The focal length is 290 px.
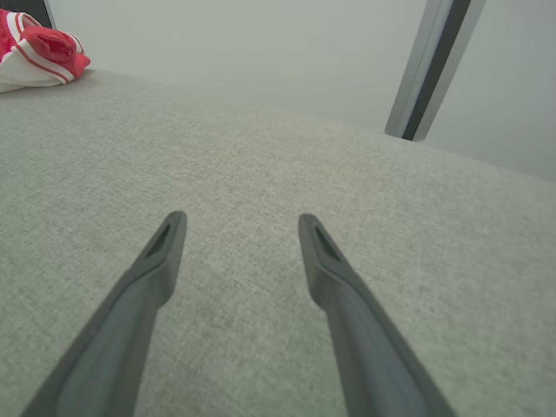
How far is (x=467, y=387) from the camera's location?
100 millimetres

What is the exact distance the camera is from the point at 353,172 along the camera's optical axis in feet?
0.674

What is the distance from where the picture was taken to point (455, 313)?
122 millimetres

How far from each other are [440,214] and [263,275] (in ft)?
0.378

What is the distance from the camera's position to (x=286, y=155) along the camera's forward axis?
21.5 centimetres

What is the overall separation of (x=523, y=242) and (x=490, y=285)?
1.92 inches

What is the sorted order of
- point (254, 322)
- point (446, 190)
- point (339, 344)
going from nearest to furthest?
point (339, 344) < point (254, 322) < point (446, 190)

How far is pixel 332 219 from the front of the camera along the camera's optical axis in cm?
16.0

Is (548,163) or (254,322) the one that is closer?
(254,322)

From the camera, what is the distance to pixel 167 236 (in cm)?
9.1

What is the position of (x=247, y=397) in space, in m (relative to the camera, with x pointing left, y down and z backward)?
(0.010, 0.060, -0.089)

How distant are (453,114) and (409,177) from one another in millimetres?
385

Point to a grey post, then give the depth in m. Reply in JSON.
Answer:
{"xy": [425, 63], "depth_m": 0.486}

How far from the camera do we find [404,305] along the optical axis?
122 millimetres

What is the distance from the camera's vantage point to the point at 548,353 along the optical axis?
113 mm

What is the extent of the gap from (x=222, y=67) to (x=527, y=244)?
63.4cm

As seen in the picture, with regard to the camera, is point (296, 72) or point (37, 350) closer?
point (37, 350)

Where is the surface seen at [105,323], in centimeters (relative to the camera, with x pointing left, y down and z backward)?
(4.0, 2.7, -6.1)
